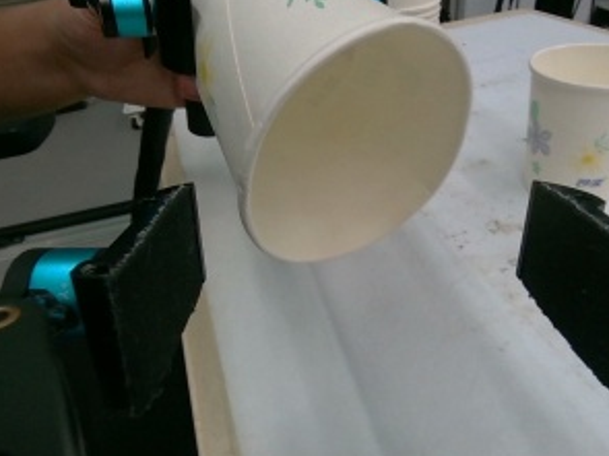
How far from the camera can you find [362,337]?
212mm

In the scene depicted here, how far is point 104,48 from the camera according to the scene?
0.245 m

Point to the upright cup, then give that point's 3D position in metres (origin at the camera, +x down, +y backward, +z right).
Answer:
[599,116], at (-0.058, -0.226, 0.154)

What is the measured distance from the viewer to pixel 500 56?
19.30 inches

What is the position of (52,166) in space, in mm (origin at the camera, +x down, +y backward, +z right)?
(-247, -1837, -1003)

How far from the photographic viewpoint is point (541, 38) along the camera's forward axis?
530 mm

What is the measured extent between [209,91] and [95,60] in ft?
0.555

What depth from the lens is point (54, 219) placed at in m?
1.503

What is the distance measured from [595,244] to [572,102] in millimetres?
185

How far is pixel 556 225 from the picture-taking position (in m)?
0.093

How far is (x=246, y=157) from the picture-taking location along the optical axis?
3.85 inches

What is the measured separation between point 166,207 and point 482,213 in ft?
0.746

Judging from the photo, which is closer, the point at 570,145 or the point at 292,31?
the point at 292,31

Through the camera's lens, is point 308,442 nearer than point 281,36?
No

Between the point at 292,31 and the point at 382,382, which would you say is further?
the point at 382,382

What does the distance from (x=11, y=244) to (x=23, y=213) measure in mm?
169

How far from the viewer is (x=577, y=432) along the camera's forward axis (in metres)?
0.163

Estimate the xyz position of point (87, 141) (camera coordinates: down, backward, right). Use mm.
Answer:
(-376, -1996, -939)
